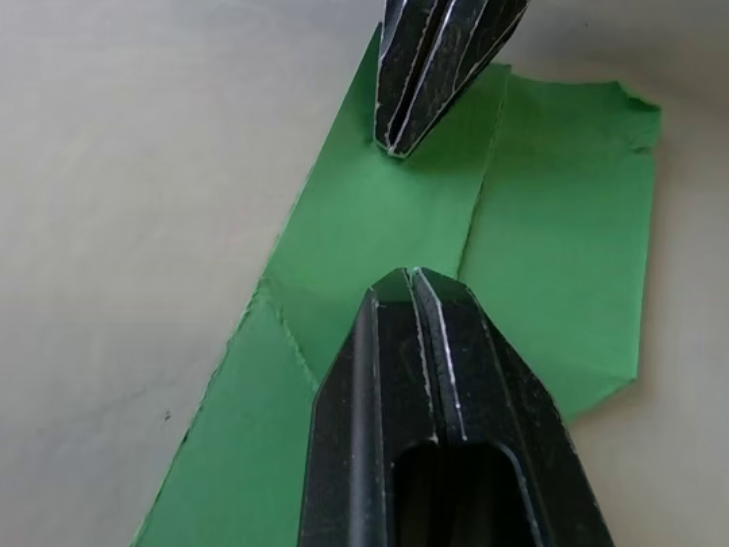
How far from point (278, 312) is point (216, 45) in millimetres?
79

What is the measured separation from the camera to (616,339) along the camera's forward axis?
9.6 cm

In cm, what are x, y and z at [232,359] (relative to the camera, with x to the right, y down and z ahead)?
(-2.3, 1.5, 9.3)

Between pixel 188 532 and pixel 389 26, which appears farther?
pixel 389 26

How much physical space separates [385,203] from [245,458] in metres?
0.056

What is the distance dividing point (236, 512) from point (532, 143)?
0.095 meters

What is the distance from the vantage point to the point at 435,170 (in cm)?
11.5

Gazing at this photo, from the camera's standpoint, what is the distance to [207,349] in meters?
0.094

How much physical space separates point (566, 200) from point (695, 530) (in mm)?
63

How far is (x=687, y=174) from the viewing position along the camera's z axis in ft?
0.372

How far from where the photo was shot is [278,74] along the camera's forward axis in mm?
128

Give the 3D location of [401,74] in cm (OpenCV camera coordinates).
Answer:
(0.8, -4.1, 10.8)

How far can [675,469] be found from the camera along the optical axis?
3.42 inches

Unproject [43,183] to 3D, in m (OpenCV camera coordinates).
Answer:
(-0.069, -0.020, 0.114)

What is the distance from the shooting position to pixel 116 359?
0.305ft

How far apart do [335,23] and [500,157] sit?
59 millimetres

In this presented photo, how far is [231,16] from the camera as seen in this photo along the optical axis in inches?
5.52

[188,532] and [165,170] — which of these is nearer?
[188,532]

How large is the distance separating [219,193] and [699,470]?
4.00 inches

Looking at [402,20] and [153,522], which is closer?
[153,522]

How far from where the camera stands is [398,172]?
0.375ft
